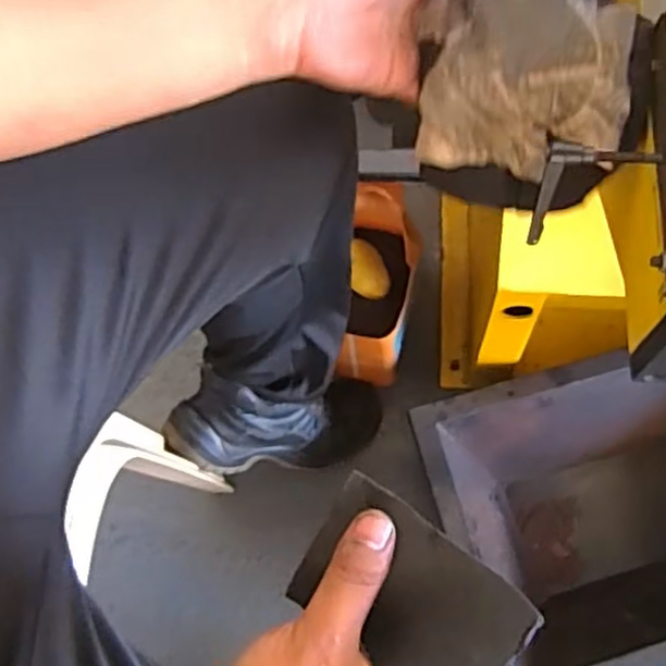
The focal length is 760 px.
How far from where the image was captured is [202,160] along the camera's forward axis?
45.2 cm

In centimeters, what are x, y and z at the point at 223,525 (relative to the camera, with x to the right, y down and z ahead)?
(-13.3, 25.0, 98.2)

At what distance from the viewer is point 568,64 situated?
41.0cm

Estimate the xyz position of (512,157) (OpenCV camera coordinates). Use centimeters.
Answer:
(10.3, -9.7, 42.1)

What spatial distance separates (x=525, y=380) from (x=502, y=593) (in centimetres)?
59.3

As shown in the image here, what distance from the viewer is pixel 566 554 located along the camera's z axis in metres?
0.91

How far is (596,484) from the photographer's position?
94.2cm

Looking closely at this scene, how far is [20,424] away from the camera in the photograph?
0.42 m

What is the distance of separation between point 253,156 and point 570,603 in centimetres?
67.4

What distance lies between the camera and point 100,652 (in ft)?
1.38

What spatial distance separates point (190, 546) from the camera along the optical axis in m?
0.97

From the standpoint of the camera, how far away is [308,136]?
19.22 inches

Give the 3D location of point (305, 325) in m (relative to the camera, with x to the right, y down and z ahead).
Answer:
(-0.022, -0.004, 0.762)

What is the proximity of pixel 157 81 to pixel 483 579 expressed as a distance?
271mm

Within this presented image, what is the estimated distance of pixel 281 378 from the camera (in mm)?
806
